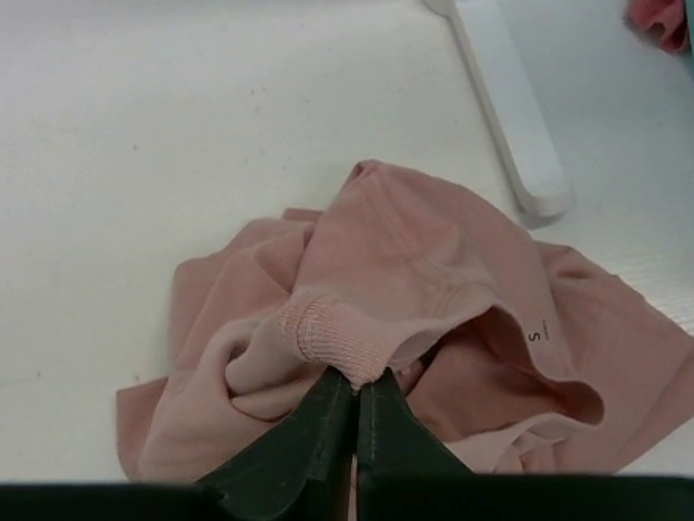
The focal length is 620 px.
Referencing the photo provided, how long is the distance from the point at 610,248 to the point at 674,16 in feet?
0.54

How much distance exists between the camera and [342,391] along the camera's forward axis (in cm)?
12.5

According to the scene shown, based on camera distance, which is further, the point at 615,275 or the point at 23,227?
the point at 23,227

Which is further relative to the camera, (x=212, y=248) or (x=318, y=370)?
(x=212, y=248)

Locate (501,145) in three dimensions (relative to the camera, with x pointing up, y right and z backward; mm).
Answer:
(74, 100, -404)

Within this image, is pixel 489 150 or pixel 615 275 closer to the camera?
pixel 615 275

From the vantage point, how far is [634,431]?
33.4cm

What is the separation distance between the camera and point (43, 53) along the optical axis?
0.45 metres

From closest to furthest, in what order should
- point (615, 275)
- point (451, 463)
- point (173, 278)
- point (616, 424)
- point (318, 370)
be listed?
point (451, 463), point (318, 370), point (616, 424), point (615, 275), point (173, 278)

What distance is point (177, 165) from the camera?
1.389 feet

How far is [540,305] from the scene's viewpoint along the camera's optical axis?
300 millimetres

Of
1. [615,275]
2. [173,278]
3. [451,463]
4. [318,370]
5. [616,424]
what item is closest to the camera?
[451,463]

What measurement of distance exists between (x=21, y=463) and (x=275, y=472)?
365 mm

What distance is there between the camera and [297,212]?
408mm

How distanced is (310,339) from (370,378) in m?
0.02

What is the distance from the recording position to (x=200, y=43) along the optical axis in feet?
1.46

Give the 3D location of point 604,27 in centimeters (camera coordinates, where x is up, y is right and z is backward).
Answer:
(16.2, 18.0, -43.4)

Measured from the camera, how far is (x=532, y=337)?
0.957ft

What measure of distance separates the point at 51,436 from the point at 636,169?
1.350 feet

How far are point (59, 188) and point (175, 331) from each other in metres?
0.13

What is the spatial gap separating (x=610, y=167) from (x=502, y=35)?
11.3 centimetres

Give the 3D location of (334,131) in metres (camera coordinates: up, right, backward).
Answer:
(0.086, -0.008, -0.424)

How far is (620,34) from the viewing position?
432 millimetres
